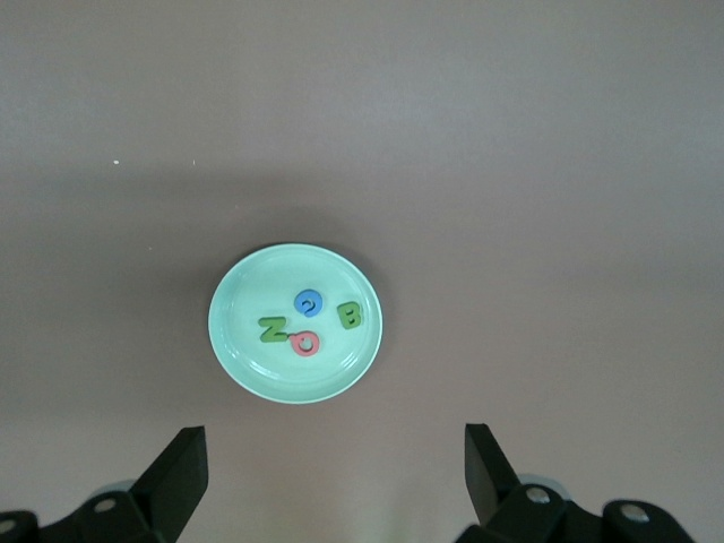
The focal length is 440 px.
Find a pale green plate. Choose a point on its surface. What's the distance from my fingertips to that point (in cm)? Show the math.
Where the fingertips would meet: pixel (335, 432), depth: about 16.4 cm
Pale green plate: pixel (290, 289), depth: about 51.1 cm
Forward = object depth - fingertip depth = 51.1 - 16.4 = 34.7 cm
Right of the fingertips: about -7.6 cm
Down from the fingertips: about -4.1 cm
Distance = sqrt(forward^2 + right^2 + down^2) = sqrt(34.7^2 + (-7.6)^2 + (-4.1)^2) = 35.8 cm
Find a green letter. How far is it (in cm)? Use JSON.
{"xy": [273, 322], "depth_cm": 51.7}
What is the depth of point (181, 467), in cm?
12.8
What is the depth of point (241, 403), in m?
0.555
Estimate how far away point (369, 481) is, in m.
0.600
